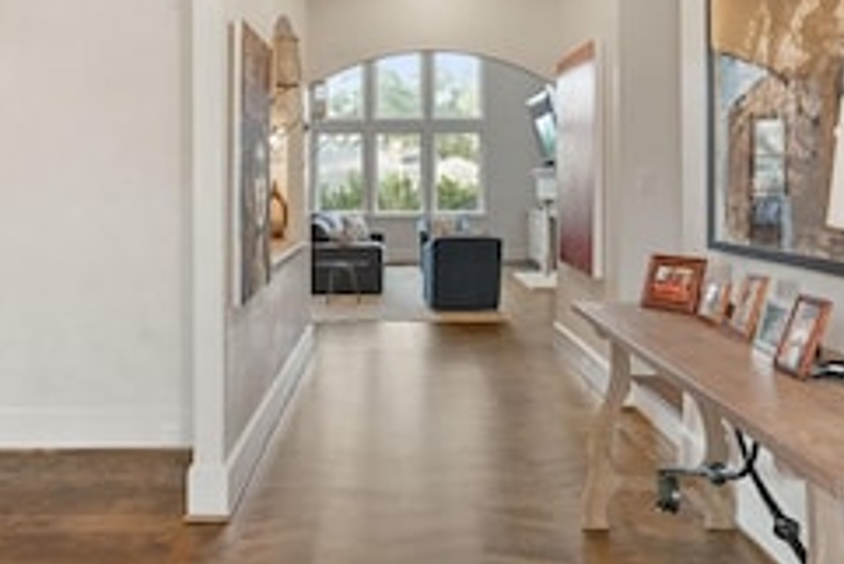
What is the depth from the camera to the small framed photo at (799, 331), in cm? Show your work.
Edges: (815, 295), (791, 376)
True span parallel to the image plane ≈ 21.1 cm
Span in pixels = √((815 - 791)² + (376 - 295)²) = 84 px
Focal length ≈ 980 px
Distance from the camera = focal length × true span / span in pixels = 980 × 21.1 / 84 = 246.2 cm
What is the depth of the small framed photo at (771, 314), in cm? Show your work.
Edges: (786, 281), (761, 358)
True span parallel to the image plane ≈ 22.6 cm
Span in pixels = √((786 - 761)² + (358 - 281)²) = 81 px
Distance from the camera = focal length × true span / span in pixels = 980 × 22.6 / 81 = 273.4 cm
